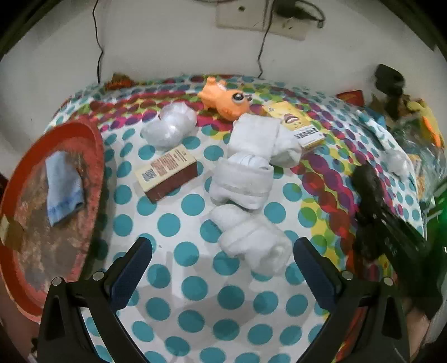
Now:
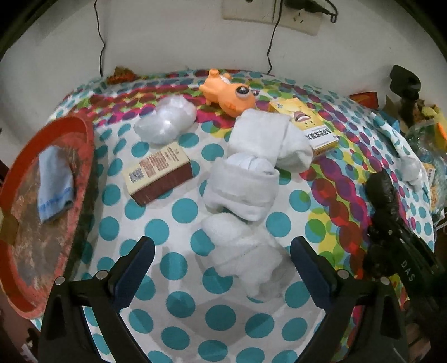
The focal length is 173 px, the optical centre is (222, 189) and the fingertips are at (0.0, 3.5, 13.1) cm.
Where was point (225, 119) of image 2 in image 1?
[222, 122]
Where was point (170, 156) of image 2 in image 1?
[178, 157]
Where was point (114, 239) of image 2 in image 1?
[128, 235]
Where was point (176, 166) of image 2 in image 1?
[184, 165]
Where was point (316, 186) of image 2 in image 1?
[306, 179]
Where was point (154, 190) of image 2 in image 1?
[165, 188]
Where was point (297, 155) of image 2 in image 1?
[288, 153]
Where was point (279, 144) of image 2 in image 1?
[272, 143]
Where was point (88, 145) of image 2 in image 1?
[97, 148]
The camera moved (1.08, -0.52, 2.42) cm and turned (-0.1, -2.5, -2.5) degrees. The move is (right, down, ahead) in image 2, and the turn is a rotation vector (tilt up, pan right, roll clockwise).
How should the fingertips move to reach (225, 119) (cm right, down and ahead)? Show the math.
Same point in image 1: (222, 122)
Lens distortion: small
Without the rotation = (222, 122) rotated by (0.1, 2.5, 2.5) degrees = (232, 122)
Shift in x = 232 - 225 = 7 px, too small to triangulate
Depth ≈ 21.3 cm
Right of the camera ≈ 0.3 cm
Down from the camera ≈ -9.3 cm
Offset = (right, down, depth) - fingertips = (0.3, -9.3, 21.3) - (0.0, 3.5, 13.1) = (0.3, -12.8, 8.2) cm
If I closed now, would that point be between the fingertips? no
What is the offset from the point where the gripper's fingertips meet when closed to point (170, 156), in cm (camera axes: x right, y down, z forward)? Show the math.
Same point in image 1: (178, 157)
Lens distortion: too large to triangulate
Depth ≈ 14.8 cm
Right of the camera ≈ -4.7 cm
Down from the camera ≈ -3.0 cm
Offset = (right, down, depth) - fingertips = (-4.7, -3.0, 14.8) - (0.0, 3.5, 13.1) = (-4.7, -6.5, 1.7) cm
If I closed now, would that point be between the fingertips? no
